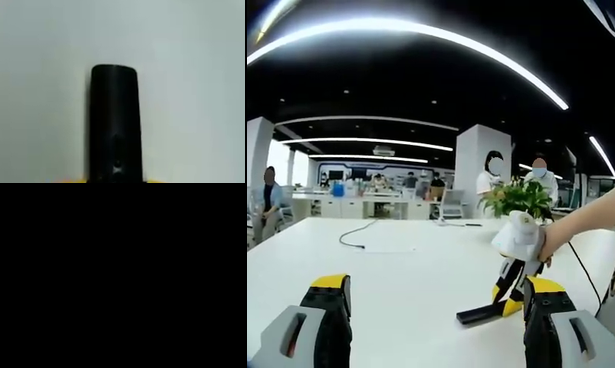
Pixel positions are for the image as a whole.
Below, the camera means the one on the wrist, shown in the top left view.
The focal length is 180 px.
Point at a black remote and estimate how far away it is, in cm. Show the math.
Pixel: (114, 148)
Edge pixels: (88, 164), (142, 161)
Span in the image = sqrt((142 - 88)^2 + (164 - 161)^2) = 54 px
Real span: about 3.4 cm
Depth = focal length * real span / span in the image = 180 * 3.4 / 54 = 11.3 cm
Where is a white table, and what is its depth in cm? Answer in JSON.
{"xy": [224, 47], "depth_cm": 16.6}
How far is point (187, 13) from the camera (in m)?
0.18
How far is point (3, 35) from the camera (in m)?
0.17
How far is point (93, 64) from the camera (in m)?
0.16
